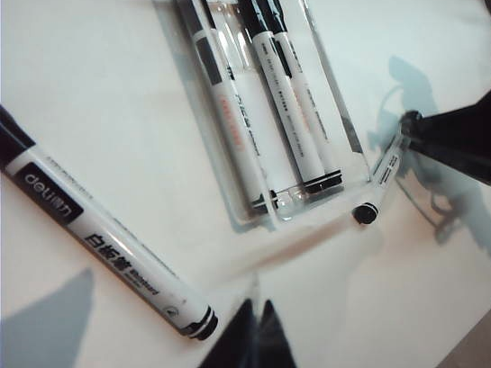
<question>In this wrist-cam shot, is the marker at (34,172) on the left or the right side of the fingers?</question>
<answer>Left!</answer>
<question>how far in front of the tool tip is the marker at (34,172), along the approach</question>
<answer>About 72 mm.</answer>
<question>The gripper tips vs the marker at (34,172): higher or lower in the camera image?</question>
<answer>Lower.</answer>
